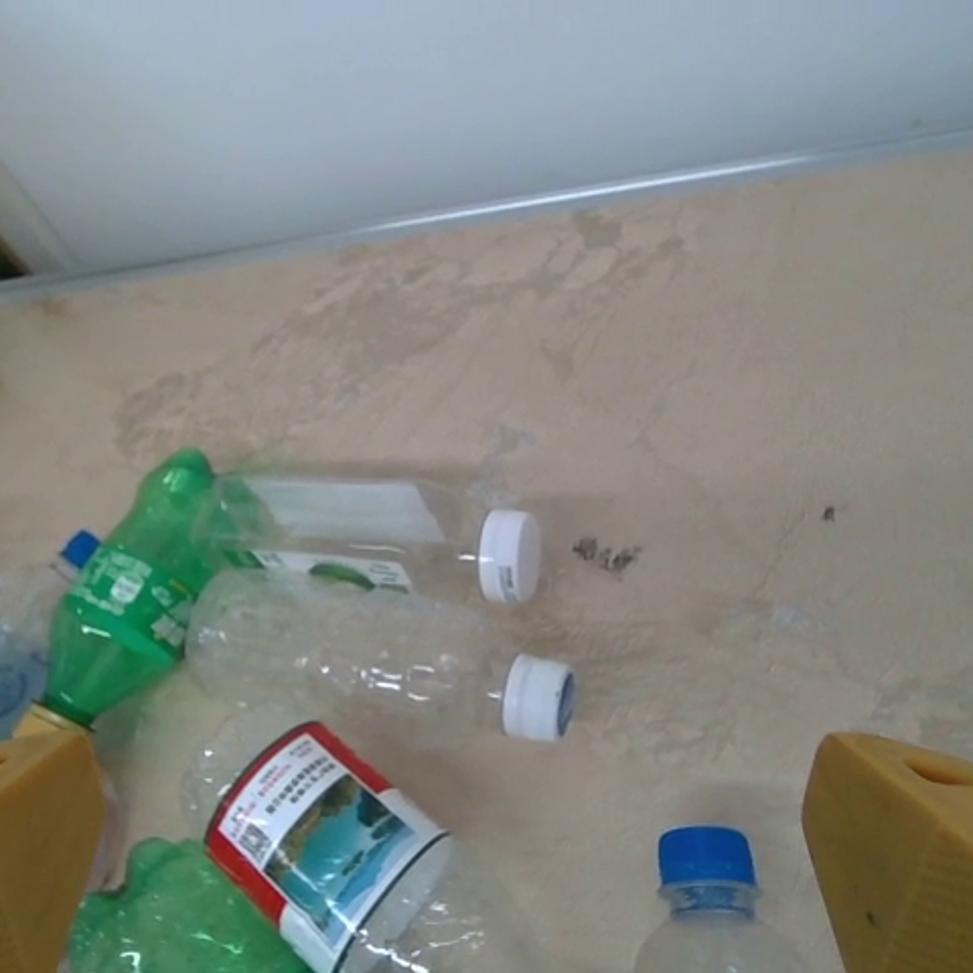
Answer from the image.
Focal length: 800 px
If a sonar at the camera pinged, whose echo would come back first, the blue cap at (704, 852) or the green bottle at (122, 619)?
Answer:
the blue cap
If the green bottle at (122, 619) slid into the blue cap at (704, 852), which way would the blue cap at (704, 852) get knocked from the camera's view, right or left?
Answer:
right
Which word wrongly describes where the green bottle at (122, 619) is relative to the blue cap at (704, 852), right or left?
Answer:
right
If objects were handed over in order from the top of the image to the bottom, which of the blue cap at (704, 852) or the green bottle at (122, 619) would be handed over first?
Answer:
the green bottle
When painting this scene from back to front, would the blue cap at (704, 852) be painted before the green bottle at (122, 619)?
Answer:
no
